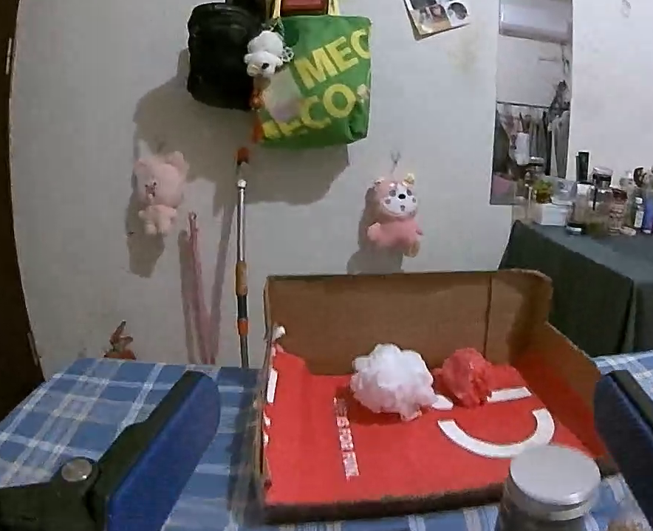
The surface at x=25, y=223 — depth? Answer: 4.7 feet
How distant is the surface at x=170, y=21 from the surface at x=312, y=301? Answer: 3.9 feet
i need the depth for the surface at x=474, y=362 Answer: 1.7 feet
At what distance from the camera does the surface at x=170, y=21 appear? Answer: 4.2 feet
How far away from the viewer does the surface at x=401, y=140 sit? Answer: 4.6 feet
Depth of the surface at x=241, y=302 from the viewer? Answer: 4.3 feet
Could you estimate how far the surface at x=236, y=47 is from the camera? Answer: 3.6 feet
Camera-to-surface at x=312, y=301 range? Answer: 1.8 feet
